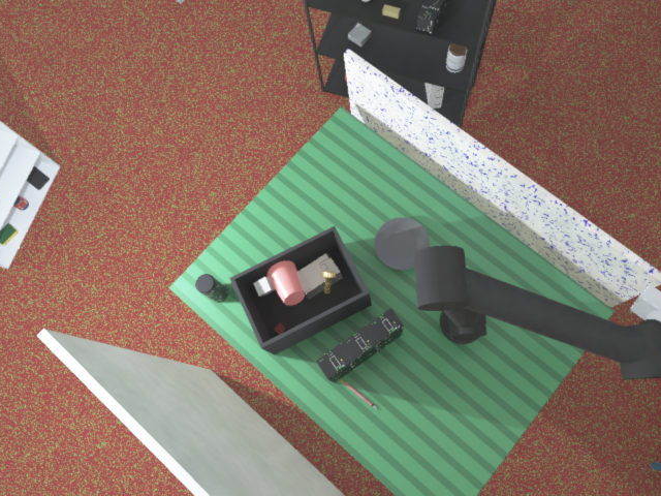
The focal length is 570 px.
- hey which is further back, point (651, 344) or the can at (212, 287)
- the can at (212, 287)
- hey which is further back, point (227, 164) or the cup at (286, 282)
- point (227, 164)
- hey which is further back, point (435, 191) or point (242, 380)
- point (242, 380)
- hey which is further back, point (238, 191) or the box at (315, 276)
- point (238, 191)
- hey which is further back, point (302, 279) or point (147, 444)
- point (302, 279)
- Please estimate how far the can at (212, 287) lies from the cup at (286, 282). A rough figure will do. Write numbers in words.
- twenty centimetres
